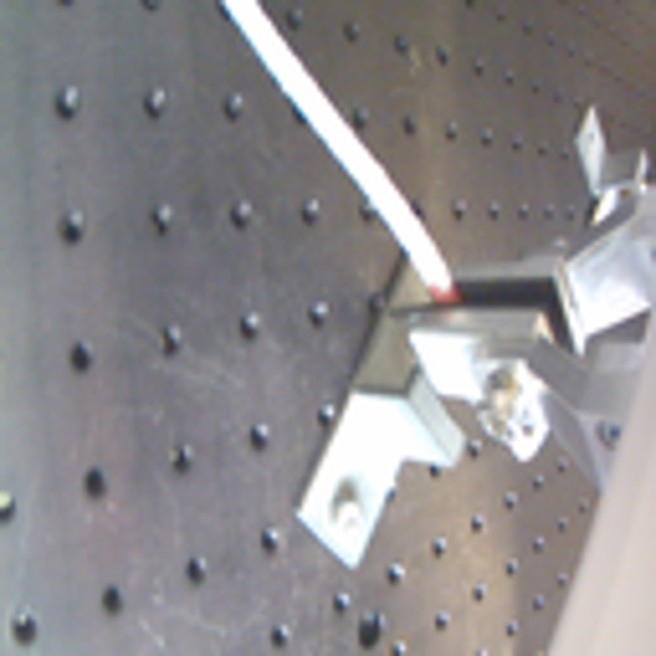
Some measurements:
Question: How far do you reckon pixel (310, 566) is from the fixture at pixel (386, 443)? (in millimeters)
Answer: Roughly 42 millimeters.

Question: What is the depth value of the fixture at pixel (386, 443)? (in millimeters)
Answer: 184 millimeters or so.

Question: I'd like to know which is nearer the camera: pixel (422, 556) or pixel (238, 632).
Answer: It's pixel (238, 632).

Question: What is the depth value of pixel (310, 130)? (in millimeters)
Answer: Roughly 171 millimeters from the viewpoint.

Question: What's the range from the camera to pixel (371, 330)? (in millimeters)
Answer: Approximately 186 millimeters.

